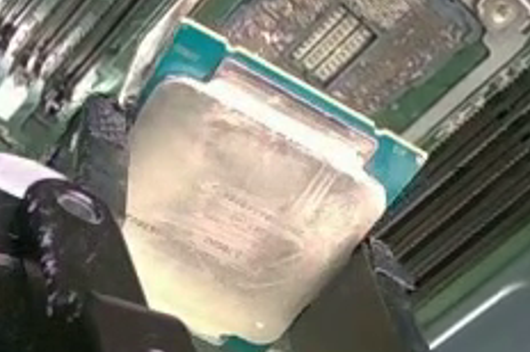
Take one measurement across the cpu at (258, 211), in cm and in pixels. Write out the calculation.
Physical size ≈ 4.1 cm
Opposite edges: (129, 135), (341, 260)
Size in pixels = √((341 - 129)² + (260 - 135)²) = 246 px
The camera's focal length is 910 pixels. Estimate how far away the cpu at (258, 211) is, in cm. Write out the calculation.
Distance from the camera = focal length · physical size / size in pixels = 910 · 4.1 / 246 = 15.2 cm
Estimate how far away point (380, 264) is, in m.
0.148
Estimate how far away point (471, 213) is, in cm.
26.3
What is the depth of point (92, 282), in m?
0.100
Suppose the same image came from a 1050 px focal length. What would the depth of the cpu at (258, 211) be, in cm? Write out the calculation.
Distance from the camera = focal length · physical size / size in pixels = 1050 · 4.1 / 246 = 17.5 cm
